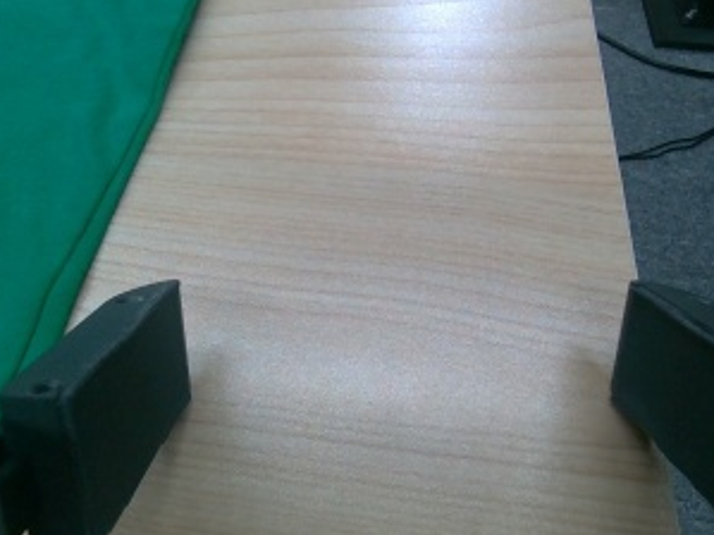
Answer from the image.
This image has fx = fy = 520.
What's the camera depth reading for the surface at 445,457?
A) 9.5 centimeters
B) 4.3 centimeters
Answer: A
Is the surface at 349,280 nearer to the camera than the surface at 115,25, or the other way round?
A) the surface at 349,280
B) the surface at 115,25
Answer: A
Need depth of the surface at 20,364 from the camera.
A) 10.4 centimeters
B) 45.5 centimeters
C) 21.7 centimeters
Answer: A
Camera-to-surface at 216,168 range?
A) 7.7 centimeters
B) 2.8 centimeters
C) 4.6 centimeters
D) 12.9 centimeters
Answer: D
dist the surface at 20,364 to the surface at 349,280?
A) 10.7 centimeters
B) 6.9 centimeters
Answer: B
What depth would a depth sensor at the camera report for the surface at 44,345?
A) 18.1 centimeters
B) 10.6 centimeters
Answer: B
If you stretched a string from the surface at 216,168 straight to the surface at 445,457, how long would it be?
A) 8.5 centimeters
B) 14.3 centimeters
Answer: A
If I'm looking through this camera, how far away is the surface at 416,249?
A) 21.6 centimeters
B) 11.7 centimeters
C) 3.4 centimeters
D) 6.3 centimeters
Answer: B
